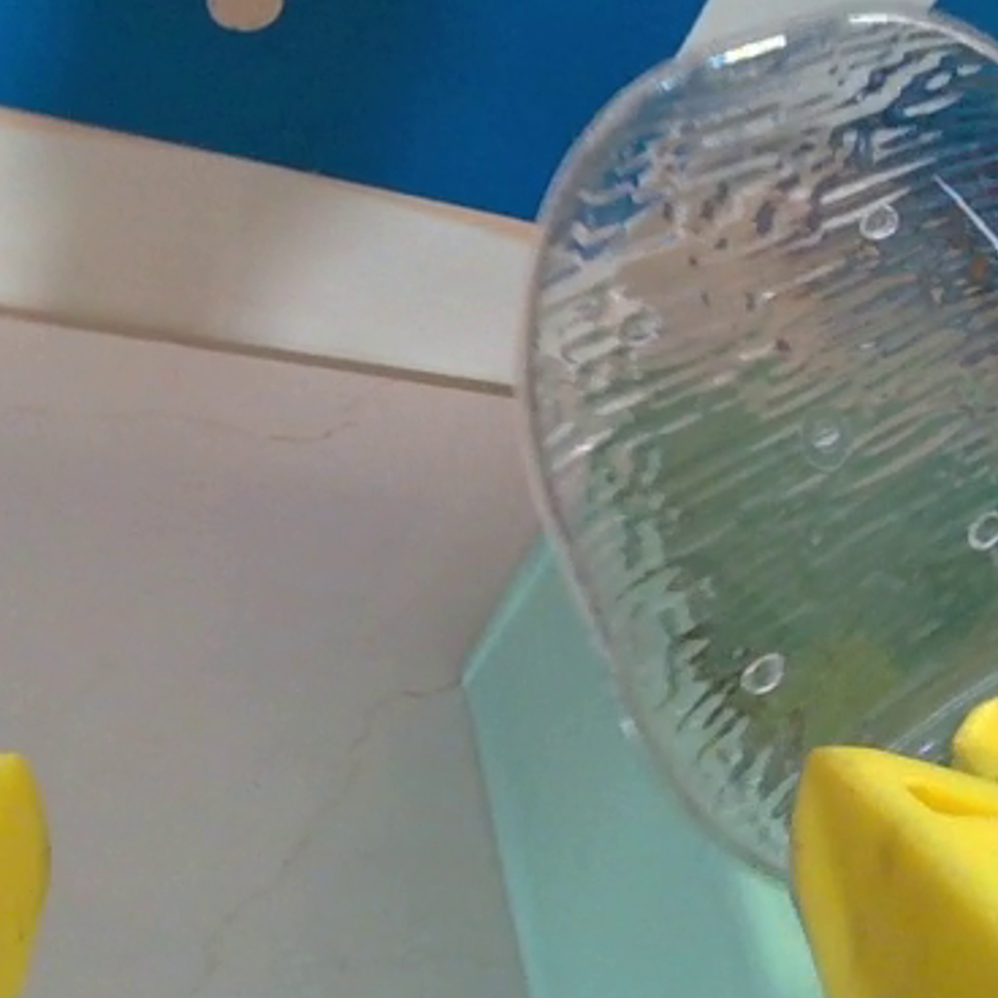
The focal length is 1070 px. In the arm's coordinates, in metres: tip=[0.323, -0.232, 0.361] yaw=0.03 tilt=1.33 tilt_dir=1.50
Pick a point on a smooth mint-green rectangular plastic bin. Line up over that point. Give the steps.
Smooth mint-green rectangular plastic bin: pixel (660, 953)
Spot straight below the gripper: below the picture
Gap right in the picture ≈ 0.174 m
Gap up in the picture ≈ 0.099 m
Picture right, in the arm's axes = (cos(yaw), sin(yaw)) = (cos(0.03), sin(0.03)) = (1.000, 0.030)
Picture up, in the arm's axes = (-sin(yaw), cos(yaw)) = (-0.030, 1.000)
Move = gap right × picture right + gap up × picture up = 0.174 × (1.000, 0.030) + 0.099 × (-0.030, 1.000) = (0.171, 0.104) m
New position = tip + move = (0.323, -0.232) + (0.171, 0.104) = (0.494, -0.128) m
Distance to move = √(0.171² + 0.104²) = 0.200 m
Lined up before moving (within 0.02 m)? 0.200 ≥ 0.02, so no
